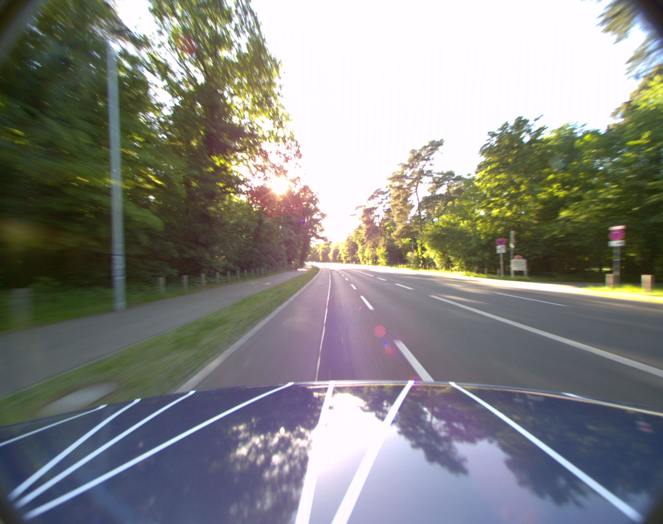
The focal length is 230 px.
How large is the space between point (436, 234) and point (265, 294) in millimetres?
25106

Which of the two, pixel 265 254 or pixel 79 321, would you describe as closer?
pixel 79 321

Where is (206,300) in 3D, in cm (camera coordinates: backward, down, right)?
(-1025, 159, -554)

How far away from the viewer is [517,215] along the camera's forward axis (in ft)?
67.0

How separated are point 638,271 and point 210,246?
32793mm

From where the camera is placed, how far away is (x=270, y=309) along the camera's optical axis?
851 centimetres

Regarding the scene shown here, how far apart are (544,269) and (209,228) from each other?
28.4 metres

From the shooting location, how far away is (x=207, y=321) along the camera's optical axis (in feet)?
21.7

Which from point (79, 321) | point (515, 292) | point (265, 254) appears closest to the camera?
point (79, 321)

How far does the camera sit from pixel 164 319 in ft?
22.9

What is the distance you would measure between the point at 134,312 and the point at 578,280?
27700 mm

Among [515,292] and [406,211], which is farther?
[406,211]

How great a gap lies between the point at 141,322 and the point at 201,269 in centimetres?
1010

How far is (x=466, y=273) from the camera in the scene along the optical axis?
989 inches

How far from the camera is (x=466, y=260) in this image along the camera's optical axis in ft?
85.5

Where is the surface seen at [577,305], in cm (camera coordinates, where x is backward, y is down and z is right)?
(-780, 138, 820)

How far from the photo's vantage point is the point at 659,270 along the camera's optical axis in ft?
75.1

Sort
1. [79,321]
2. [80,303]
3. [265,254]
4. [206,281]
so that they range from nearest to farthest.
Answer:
[79,321] → [80,303] → [206,281] → [265,254]

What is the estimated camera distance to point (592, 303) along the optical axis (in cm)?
807

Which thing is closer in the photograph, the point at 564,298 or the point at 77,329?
the point at 77,329

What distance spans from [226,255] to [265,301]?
11.4 metres

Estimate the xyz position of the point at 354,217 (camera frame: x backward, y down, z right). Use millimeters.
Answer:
(-75346, -15068, 6936)

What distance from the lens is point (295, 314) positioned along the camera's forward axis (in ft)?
25.2
